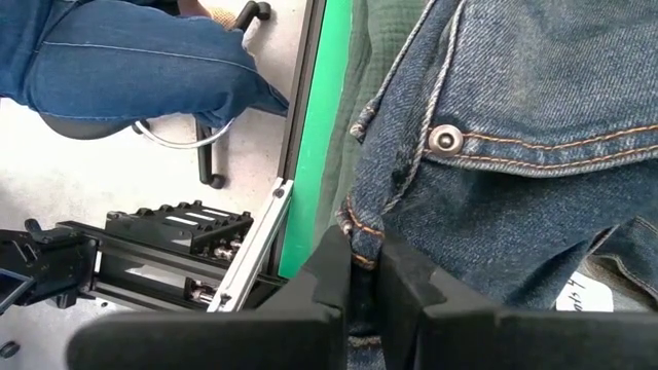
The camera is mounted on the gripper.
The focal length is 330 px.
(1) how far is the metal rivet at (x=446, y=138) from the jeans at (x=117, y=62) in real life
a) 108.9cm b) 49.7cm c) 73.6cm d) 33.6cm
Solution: c
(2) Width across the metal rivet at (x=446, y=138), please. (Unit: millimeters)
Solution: 10mm
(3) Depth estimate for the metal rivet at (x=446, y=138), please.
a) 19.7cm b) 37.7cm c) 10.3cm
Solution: c
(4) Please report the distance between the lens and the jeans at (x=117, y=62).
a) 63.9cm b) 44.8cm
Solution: a
